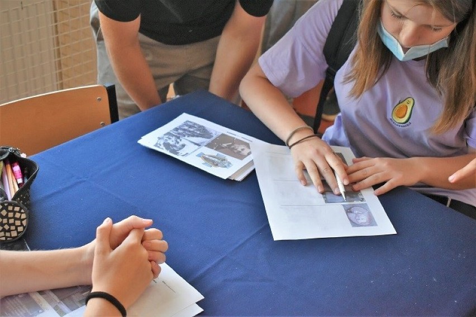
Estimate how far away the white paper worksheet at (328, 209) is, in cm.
104.8
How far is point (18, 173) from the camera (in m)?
0.991
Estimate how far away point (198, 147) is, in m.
1.206
